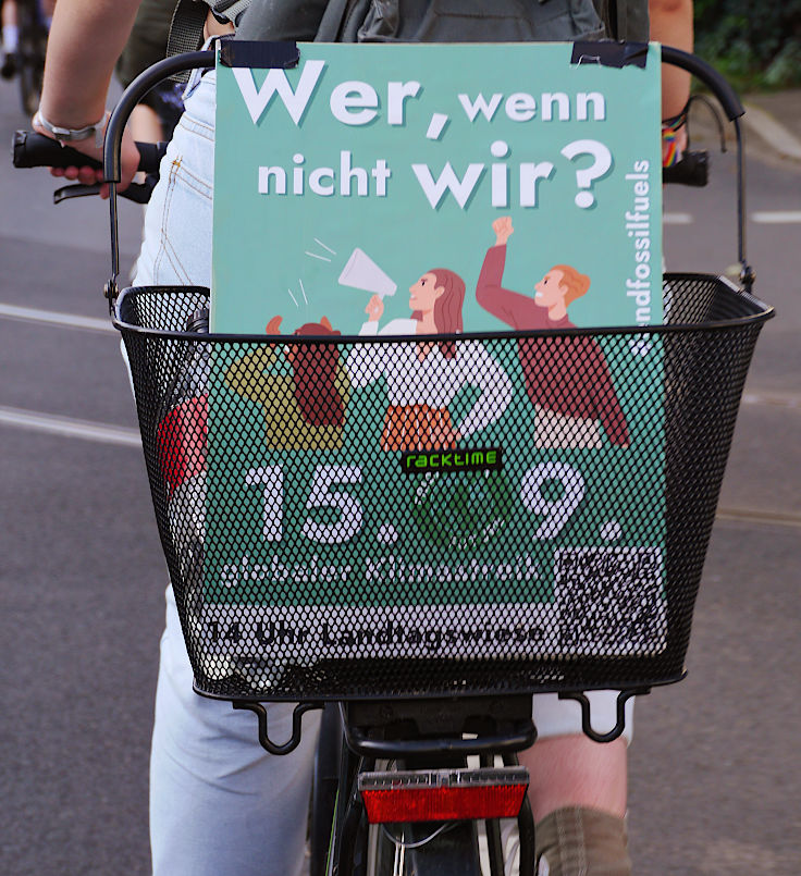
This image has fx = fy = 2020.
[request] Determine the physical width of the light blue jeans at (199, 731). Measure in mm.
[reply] Roughly 384 millimeters.
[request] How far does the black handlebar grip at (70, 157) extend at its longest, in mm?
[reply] Roughly 131 millimeters.
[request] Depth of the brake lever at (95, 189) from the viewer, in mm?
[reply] Roughly 1795 millimeters.
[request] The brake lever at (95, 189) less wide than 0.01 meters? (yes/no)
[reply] No.
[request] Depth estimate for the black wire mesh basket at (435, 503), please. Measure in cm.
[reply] Roughly 134.1 centimeters.
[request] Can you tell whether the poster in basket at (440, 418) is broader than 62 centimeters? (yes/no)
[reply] No.
